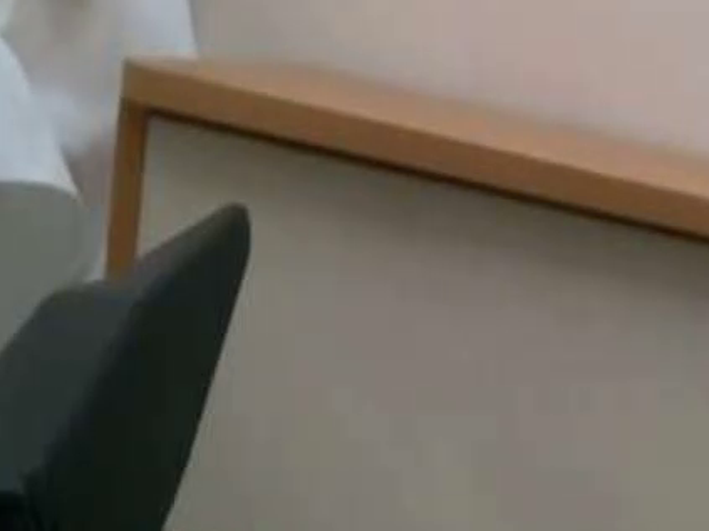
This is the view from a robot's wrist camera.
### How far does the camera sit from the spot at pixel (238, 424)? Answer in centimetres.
39.6 cm

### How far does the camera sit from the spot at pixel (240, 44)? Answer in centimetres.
71.7 cm

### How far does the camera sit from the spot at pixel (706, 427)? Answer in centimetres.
35.6 cm

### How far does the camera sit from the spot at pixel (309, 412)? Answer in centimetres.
38.8 cm

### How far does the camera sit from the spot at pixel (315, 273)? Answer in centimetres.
37.7 cm

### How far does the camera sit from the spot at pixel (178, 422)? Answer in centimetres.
10.8 cm

